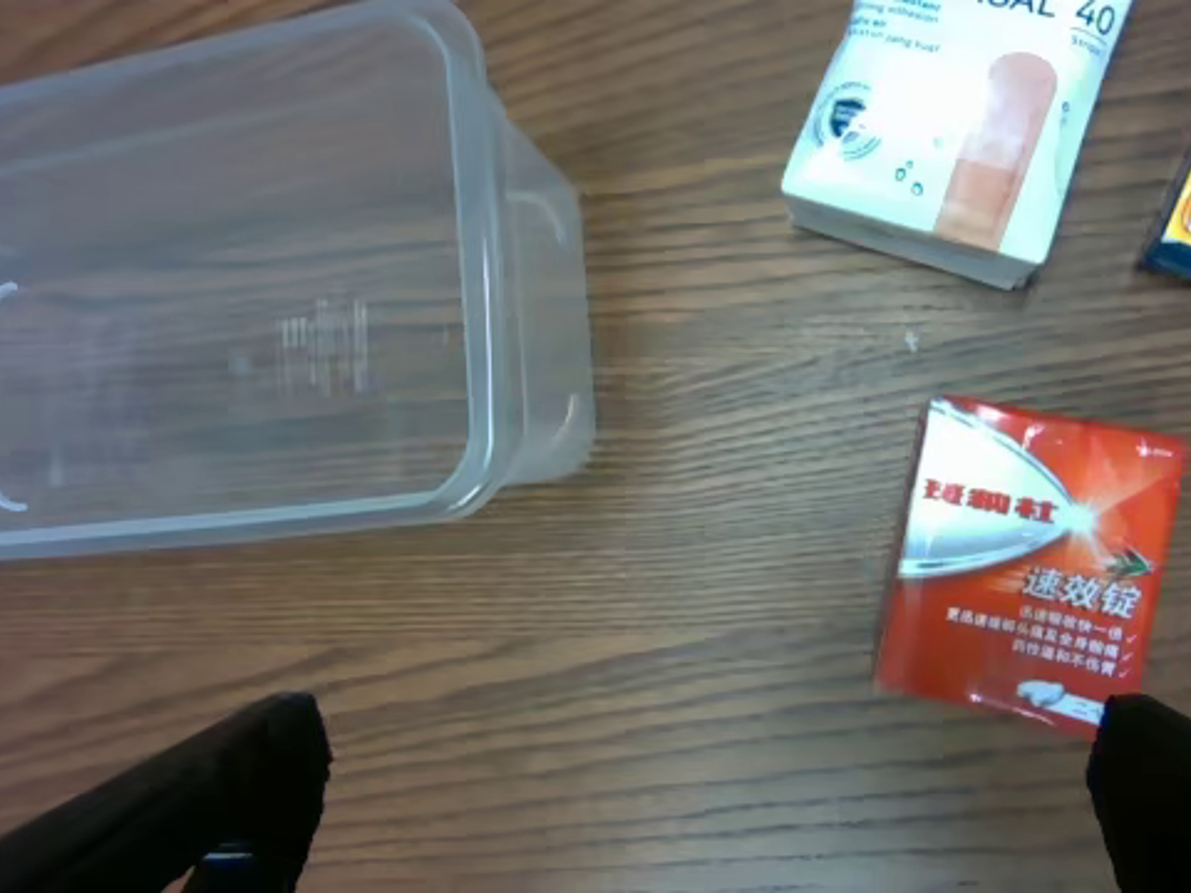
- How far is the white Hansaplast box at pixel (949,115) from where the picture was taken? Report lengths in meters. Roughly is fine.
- 0.23 meters
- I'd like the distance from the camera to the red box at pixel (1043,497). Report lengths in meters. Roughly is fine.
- 0.23 meters
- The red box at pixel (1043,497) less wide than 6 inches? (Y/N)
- Y
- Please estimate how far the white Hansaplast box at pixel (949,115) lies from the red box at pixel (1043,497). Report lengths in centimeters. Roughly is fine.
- 11 centimeters
